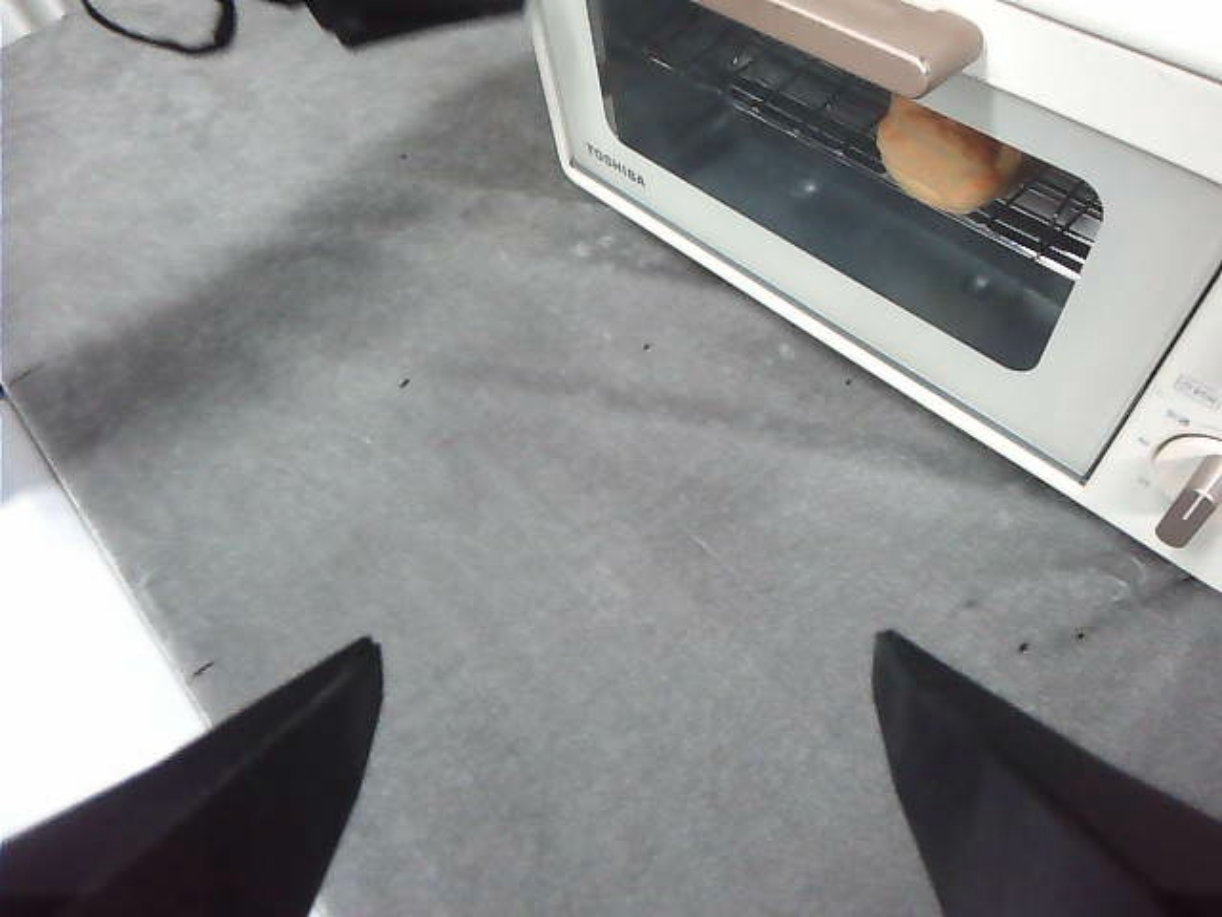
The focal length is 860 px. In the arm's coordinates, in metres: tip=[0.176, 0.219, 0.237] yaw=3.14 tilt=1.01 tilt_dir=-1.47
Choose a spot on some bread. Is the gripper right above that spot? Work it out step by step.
Bread: at (951, 167)
Where the gripper would land: (722, 910)
Gap right in the picture: about 0.100 m
Gap up in the picture: about 0.210 m
Picture right, in the arm's axes = (cos(yaw), sin(yaw)) = (cos(3.14), sin(3.14)) = (-1.000, 0.002)
Picture up, in the arm's axes = (-sin(yaw), cos(yaw)) = (-0.002, -1.000)
Move = gap right * picture right + gap up * picture up = 0.100 * (-1.000, 0.002) + 0.210 * (-0.002, -1.000) = (-0.100, -0.210) m
Target = tip + move = (0.176, 0.219) + (-0.100, -0.210) = (0.076, 0.009) m
Distance to move = sqrt((-0.100)^2 + (-0.210)^2) = 0.233 m
Lined up (within 0.02 m)? 0.233 >= 0.02, so no
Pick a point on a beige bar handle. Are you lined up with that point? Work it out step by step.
Beige bar handle: at (902, 46)
Where the gripper would land: (722, 910)
Gap right in the picture: about 0.069 m
Gap up in the picture: about 0.169 m
Picture right, in the arm's axes = (cos(yaw), sin(yaw)) = (cos(3.14), sin(3.14)) = (-1.000, 0.002)
Picture up, in the arm's axes = (-sin(yaw), cos(yaw)) = (-0.002, -1.000)
Move = gap right * picture right + gap up * picture up = 0.069 * (-1.000, 0.002) + 0.169 * (-0.002, -1.000) = (-0.069, -0.169) m
Target = tip + move = (0.176, 0.219) + (-0.069, -0.169) = (0.107, 0.050) m
Distance to move = sqrt((-0.069)^2 + (-0.169)^2) = 0.183 m
Lined up (within 0.02 m)? 0.183 >= 0.02, so no
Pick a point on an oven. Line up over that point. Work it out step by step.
Oven: at (1020, 277)
Where the gripper would land: (722, 910)
Gap right in the picture: about 0.156 m
Gap up in the picture: about 0.256 m
Picture right, in the arm's axes = (cos(yaw), sin(yaw)) = (cos(3.14), sin(3.14)) = (-1.000, 0.002)
Picture up, in the arm's axes = (-sin(yaw), cos(yaw)) = (-0.002, -1.000)
Move = gap right * picture right + gap up * picture up = 0.156 * (-1.000, 0.002) + 0.256 * (-0.002, -1.000) = (-0.157, -0.256) m
Target = tip + move = (0.176, 0.219) + (-0.157, -0.256) = (0.019, -0.037) m
Distance to move = sqrt((-0.157)^2 + (-0.256)^2) = 0.300 m
Lined up before the move (within 0.02 m)? 0.300 >= 0.02, so no
